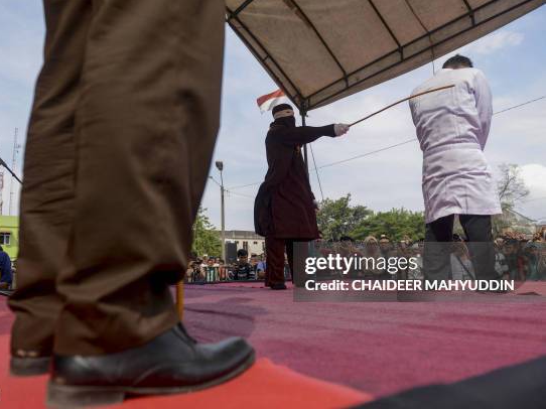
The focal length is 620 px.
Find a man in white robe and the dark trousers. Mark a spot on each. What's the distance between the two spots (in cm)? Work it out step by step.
Man in white robe: pixel (455, 164), depth ≈ 451.7 cm
Dark trousers: pixel (473, 245), depth ≈ 444.1 cm
Offset in the image plane ≈ 59.4 cm
Depth offset = 451.7 − 444.1 = 7.6 cm
Distance = √(offset in the image plane² + depth offset²) = √(59.4² + 7.6²) = 59.9 cm
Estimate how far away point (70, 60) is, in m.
2.42
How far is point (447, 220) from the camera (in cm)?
457.8
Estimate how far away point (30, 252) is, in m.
2.42
